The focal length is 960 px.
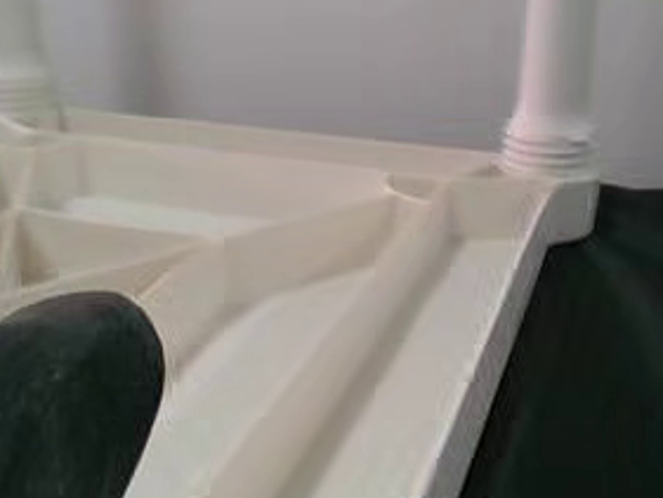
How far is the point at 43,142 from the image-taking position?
1.833 feet

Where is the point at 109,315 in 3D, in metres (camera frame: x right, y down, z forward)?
(-0.021, 0.006, 0.091)

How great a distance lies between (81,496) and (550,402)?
0.27 m

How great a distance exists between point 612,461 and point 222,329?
16.0cm

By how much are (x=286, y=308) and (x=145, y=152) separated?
0.608ft

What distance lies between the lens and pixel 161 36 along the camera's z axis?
0.67m

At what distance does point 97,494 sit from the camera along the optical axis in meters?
0.09

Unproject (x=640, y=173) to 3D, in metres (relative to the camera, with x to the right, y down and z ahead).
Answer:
(0.193, -0.047, 0.586)

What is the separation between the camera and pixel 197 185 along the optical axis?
537 millimetres

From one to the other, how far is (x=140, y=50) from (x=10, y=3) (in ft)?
0.38

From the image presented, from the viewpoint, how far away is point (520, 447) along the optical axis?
11.96 inches

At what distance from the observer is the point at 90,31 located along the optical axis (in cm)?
68.4

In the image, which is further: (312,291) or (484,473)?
(312,291)

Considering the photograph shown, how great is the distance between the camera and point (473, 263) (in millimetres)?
463

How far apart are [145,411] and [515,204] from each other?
1.355 ft

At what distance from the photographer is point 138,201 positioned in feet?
1.81

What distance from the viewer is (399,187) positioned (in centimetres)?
50.5

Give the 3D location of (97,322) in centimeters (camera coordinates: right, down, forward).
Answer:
(-2.1, 0.7, 8.8)

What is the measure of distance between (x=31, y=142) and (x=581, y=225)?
0.32 m
